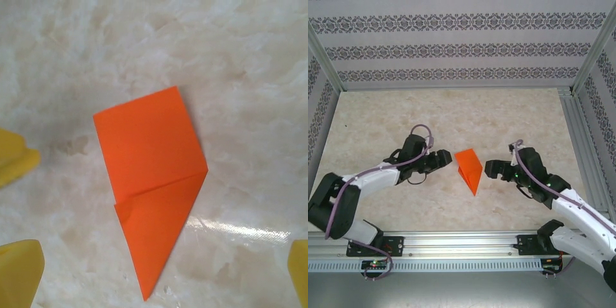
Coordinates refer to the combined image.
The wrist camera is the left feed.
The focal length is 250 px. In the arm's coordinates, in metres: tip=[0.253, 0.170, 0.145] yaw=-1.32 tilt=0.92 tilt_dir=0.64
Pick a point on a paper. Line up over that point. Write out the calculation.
Paper: pixel (152, 173)
Spot straight below the gripper: (239, 253)
Error right in the image ≈ -0.070 m
Error up in the image ≈ 0.073 m
Image right, in the arm's axes = (cos(yaw), sin(yaw)) = (cos(-1.32), sin(-1.32)) = (0.248, -0.969)
Image up, in the arm's axes = (-sin(yaw), cos(yaw)) = (0.969, 0.248)
Move = error right × image right + error up × image up = -0.070 × (0.248, -0.969) + 0.073 × (0.969, 0.248) = (0.053, 0.086) m
Goal = tip + move = (0.253, 0.170) + (0.053, 0.086) = (0.306, 0.256) m
Distance to move = √(0.053² + 0.086²) = 0.101 m
Already lined up (within 0.02 m)? 0.101 ≥ 0.02, so no
